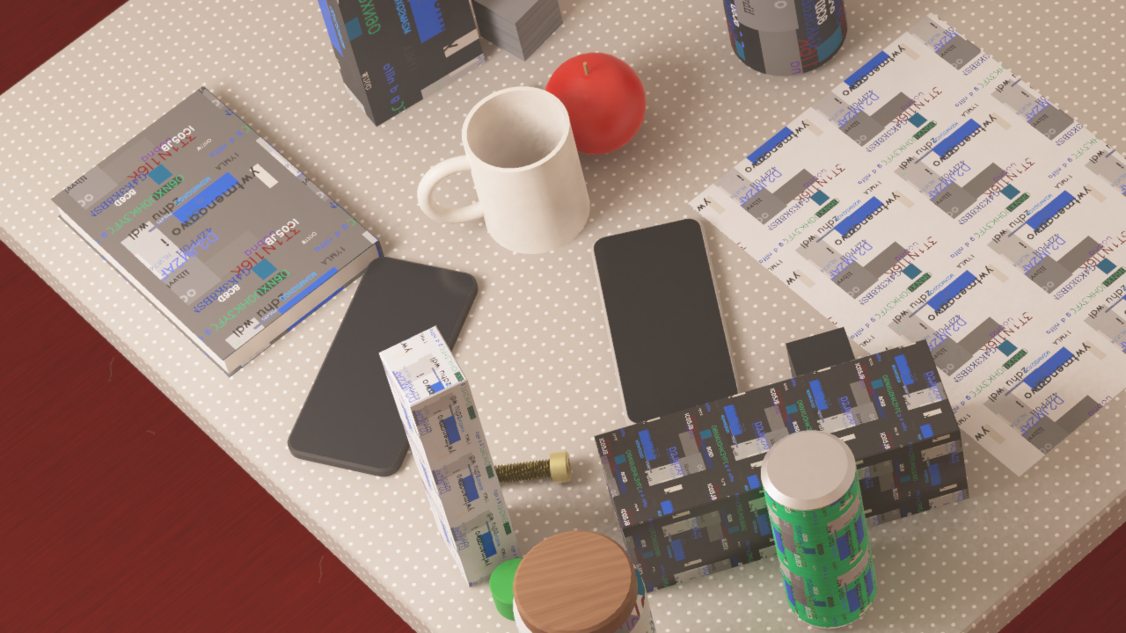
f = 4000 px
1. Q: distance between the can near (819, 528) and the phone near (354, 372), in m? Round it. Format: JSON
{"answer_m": 0.4}
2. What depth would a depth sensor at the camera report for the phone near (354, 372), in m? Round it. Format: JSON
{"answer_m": 2.5}
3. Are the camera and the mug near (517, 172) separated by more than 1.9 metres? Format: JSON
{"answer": true}
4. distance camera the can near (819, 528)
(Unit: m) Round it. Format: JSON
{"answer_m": 2.2}
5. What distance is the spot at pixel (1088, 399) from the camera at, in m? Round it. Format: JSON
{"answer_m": 2.4}
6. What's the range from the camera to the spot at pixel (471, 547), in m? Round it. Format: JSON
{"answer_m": 2.3}
